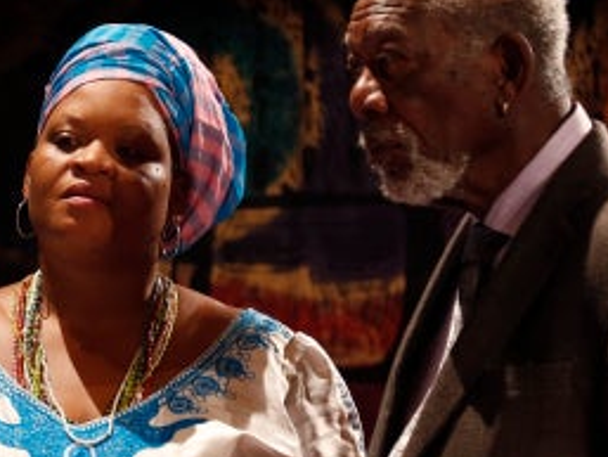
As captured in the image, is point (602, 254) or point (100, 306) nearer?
point (602, 254)

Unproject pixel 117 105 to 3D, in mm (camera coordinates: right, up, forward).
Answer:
(-247, 163, 2490)

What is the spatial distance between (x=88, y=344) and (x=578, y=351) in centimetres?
83

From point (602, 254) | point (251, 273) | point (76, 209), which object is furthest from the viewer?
point (251, 273)

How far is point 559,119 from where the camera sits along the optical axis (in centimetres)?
213

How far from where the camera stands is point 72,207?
243 cm

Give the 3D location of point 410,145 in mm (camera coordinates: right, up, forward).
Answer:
(119, 93, 2156)

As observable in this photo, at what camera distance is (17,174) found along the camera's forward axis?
4.93m

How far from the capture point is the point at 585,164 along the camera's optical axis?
2.02 meters

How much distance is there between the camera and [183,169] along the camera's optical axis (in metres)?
2.59

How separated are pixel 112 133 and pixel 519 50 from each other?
2.00 ft

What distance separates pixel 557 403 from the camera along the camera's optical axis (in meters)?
1.90

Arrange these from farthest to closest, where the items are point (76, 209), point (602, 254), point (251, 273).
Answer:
point (251, 273) → point (76, 209) → point (602, 254)

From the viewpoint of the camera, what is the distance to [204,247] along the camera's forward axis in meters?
4.93

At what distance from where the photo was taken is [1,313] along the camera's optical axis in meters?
2.57

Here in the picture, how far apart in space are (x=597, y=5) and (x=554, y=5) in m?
2.83

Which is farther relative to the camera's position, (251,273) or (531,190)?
(251,273)

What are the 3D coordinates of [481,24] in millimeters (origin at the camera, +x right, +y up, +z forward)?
(195, 225, 2122)

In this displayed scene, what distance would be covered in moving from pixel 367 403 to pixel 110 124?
267 cm

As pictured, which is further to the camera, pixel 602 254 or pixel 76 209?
pixel 76 209

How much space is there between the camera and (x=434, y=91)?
6.98 ft

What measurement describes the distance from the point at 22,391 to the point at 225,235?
250 centimetres

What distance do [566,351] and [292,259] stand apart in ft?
10.0
